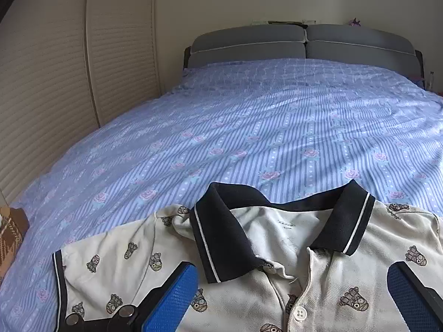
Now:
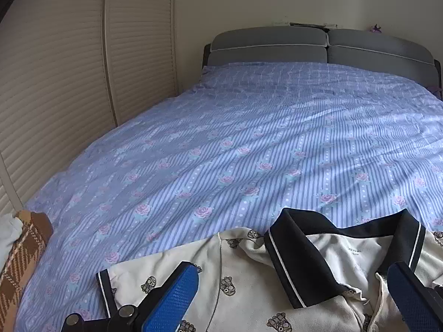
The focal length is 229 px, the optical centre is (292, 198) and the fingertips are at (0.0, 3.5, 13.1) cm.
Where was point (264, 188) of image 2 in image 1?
[206, 169]
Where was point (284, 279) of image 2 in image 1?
[203, 252]
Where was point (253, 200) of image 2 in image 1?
[193, 180]
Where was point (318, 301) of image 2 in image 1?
[234, 275]
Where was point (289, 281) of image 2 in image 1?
[208, 255]
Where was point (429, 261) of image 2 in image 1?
[379, 236]
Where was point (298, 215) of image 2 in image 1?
[227, 189]
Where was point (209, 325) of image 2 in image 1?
[134, 299]
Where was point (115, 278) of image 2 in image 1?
[66, 257]
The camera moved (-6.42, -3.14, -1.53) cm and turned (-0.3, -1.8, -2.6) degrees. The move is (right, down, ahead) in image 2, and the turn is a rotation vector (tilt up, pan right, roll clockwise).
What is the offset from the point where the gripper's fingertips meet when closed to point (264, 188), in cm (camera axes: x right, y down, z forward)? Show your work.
Match in image 1: (206, 169)
Lens distortion: too large to triangulate
Estimated depth ≈ 30.4 cm
Right of the camera = (x - centre x) × depth / focal length = (264 - 292) × 30.4 / 229 = -3.7 cm
Down from the camera = (y - centre y) × depth / focal length = (188 - 198) × 30.4 / 229 = -1.3 cm
From the fingertips = (right, down, depth) - fingertips = (-3.7, -1.3, 30.4) - (0.0, 3.5, 13.1) = (-3.7, -4.8, 17.3) cm
Between the fingers? no
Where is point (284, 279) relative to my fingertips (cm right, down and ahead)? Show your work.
Match in image 1: (203, 252)
Lens distortion: too large to triangulate
Estimated depth ≈ 19.7 cm
Right of the camera ≈ -0.6 cm
Down from the camera ≈ 7.2 cm
From the fingertips = (right, down, depth) - fingertips = (-0.6, 7.2, 19.7) - (0.0, 3.5, 13.1) = (-0.6, 3.7, 6.6) cm
Between the fingers? no
